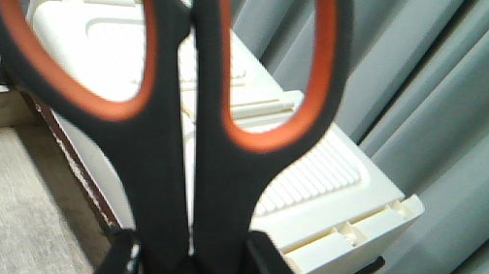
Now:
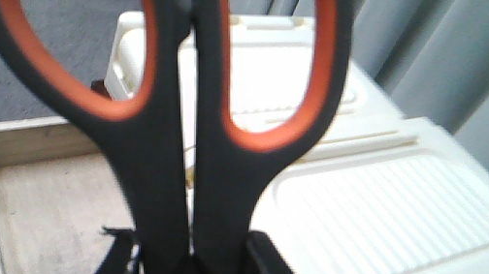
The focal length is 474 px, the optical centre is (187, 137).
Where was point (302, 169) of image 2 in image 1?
hidden
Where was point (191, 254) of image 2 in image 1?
moved
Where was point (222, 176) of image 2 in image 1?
moved
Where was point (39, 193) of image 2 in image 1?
out of view
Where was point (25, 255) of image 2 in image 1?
out of view
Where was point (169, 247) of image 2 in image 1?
moved
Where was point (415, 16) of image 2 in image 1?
[290, 8]
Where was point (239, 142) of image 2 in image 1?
moved
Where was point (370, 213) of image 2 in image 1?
hidden
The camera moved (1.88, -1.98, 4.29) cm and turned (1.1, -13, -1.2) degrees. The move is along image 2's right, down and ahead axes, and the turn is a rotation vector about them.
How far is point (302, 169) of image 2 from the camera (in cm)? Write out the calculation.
In image 1: hidden, so can't triangulate
Depth by eye ≈ 35.5 cm
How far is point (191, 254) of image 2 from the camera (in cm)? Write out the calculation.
In image 1: it moved, so can't triangulate
Depth by eye ≈ 11.3 cm
